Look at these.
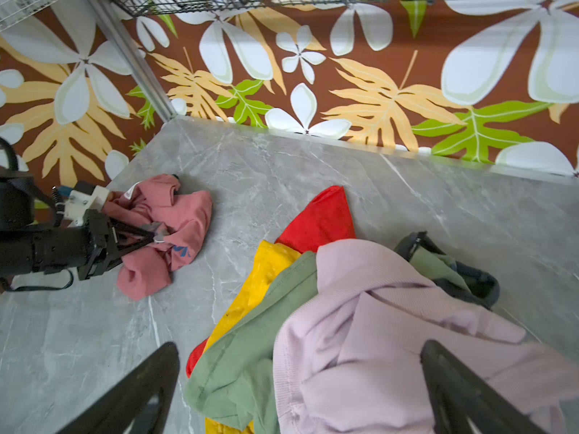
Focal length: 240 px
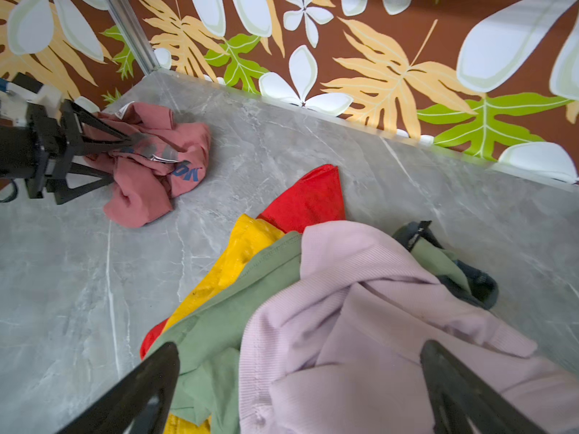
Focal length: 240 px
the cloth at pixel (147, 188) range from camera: 393 millimeters
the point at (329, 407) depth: 145 millimeters
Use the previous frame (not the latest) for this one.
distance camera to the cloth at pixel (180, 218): 455 millimeters
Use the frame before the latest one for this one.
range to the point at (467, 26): 322 millimeters
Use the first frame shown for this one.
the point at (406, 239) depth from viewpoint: 286 millimeters
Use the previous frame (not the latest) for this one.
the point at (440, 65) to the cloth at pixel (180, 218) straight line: 496 millimeters
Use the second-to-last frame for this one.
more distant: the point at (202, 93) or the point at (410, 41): The point at (202, 93)
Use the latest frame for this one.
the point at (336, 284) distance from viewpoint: 180 millimeters
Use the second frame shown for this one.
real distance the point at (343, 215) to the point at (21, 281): 498 millimeters
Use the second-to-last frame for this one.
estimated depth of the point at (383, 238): 395 millimeters
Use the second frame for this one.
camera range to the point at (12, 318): 357 millimeters
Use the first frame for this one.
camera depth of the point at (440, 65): 368 millimeters
